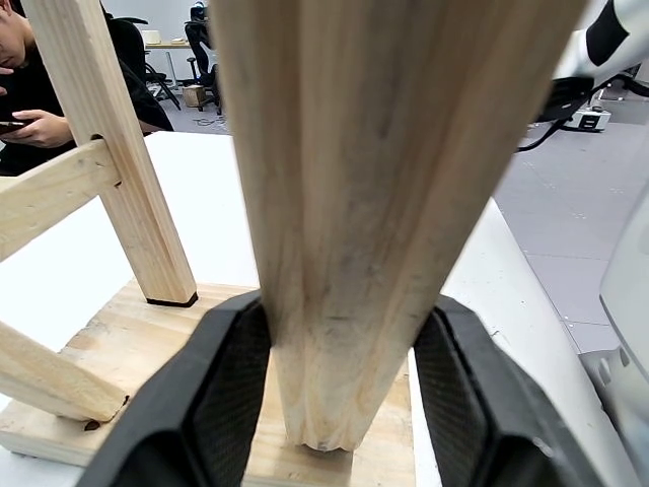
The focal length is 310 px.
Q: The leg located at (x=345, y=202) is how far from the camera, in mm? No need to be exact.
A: about 55 mm
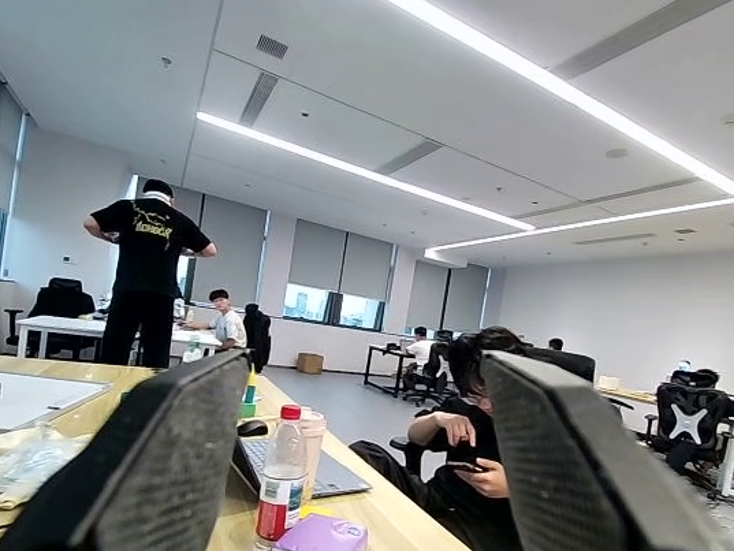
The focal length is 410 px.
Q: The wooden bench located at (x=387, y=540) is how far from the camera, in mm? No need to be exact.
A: about 563 mm
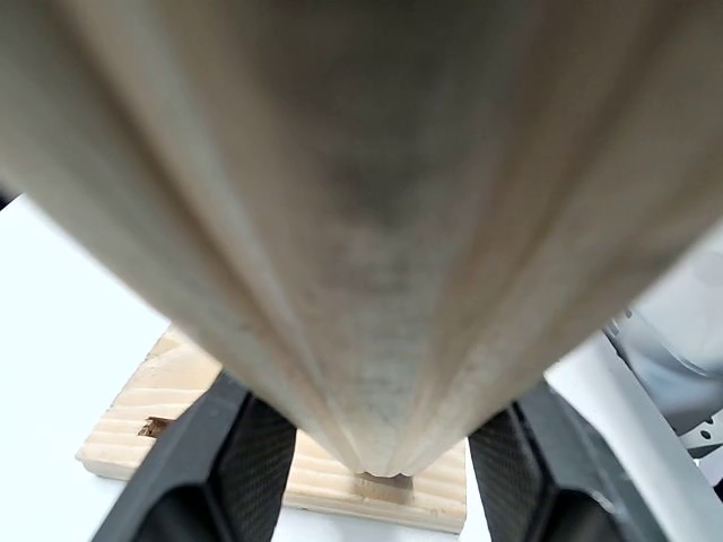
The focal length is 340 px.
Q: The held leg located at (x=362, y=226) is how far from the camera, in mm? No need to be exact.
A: about 41 mm
